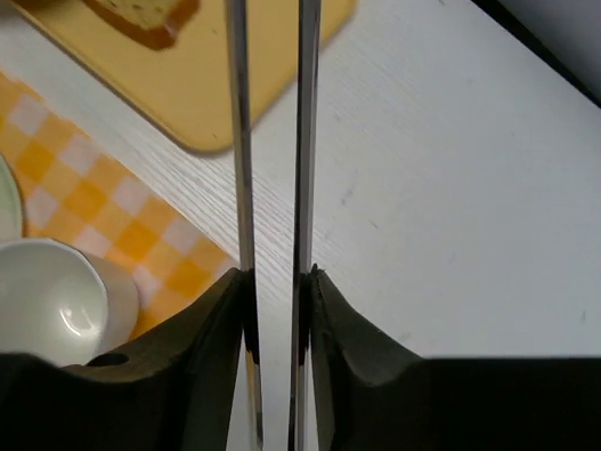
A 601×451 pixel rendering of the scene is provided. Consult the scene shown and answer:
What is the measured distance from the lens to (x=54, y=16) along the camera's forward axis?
36.8cm

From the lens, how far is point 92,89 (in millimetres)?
366

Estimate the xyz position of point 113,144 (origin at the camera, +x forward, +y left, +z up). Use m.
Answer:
(0.361, 0.152, 0.066)

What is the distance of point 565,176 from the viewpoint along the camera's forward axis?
413mm

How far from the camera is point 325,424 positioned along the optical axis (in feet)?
0.275

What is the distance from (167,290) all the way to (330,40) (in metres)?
0.257

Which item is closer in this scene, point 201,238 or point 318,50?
point 201,238

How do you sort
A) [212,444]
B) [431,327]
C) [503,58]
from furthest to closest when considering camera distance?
[503,58], [431,327], [212,444]

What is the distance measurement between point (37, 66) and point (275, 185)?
0.219m

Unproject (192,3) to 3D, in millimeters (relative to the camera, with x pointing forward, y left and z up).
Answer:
(374, 91, 186)

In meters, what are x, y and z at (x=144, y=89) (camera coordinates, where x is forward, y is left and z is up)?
(0.369, 0.130, 0.113)

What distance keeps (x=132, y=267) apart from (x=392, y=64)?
28.5cm

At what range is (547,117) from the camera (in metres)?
0.419

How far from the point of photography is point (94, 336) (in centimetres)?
28.0

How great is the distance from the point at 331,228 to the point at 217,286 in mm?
255

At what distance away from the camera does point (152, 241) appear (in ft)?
1.140

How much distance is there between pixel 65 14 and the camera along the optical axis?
1.213 feet

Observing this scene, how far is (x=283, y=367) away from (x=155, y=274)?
12.4 cm

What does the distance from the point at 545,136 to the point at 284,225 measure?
0.852ft

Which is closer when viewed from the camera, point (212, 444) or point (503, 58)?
point (212, 444)

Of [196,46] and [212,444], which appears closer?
[212,444]

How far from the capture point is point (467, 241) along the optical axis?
0.391 meters

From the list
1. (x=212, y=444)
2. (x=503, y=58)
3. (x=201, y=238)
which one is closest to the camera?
(x=212, y=444)
